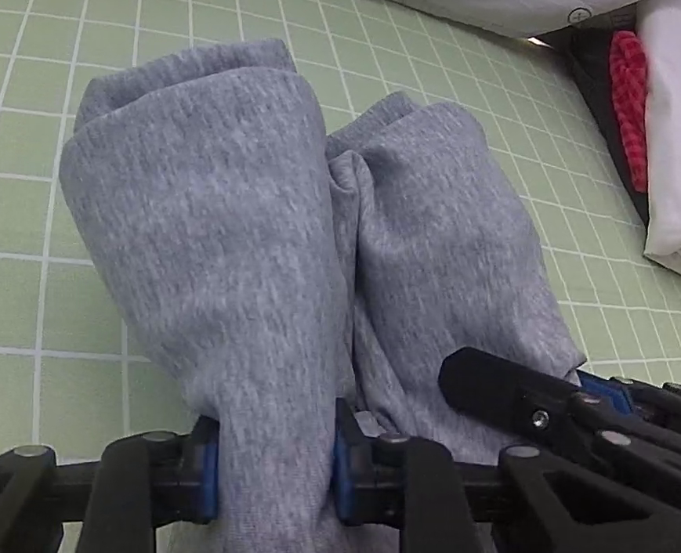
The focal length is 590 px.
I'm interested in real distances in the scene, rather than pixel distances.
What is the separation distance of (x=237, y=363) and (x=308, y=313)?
1.9cm

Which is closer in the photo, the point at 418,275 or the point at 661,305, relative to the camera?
the point at 418,275

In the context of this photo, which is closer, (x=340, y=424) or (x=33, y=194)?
(x=340, y=424)

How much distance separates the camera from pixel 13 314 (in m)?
0.229

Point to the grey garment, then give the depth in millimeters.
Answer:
[280, 236], 134 millimeters

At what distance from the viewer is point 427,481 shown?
90 millimetres

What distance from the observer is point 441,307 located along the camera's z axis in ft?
0.574

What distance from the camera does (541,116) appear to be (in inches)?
21.77

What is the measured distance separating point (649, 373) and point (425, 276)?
0.346 metres

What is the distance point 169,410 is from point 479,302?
144 millimetres

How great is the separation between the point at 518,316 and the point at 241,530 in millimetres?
103

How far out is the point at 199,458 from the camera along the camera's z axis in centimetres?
10.7

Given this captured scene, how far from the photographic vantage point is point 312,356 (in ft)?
0.416

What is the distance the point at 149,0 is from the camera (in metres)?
0.380

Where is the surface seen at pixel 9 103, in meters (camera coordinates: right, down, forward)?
(-0.184, -0.099, 0.281)

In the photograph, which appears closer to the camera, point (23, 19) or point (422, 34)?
point (23, 19)

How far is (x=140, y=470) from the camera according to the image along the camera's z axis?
88 mm

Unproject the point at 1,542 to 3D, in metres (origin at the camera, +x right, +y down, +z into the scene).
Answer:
(-0.044, 0.035, 0.062)
